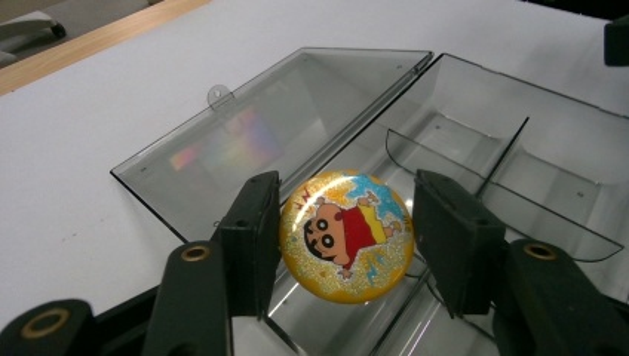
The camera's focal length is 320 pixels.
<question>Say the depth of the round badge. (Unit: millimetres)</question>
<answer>90</answer>
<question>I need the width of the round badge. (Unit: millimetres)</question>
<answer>37</answer>
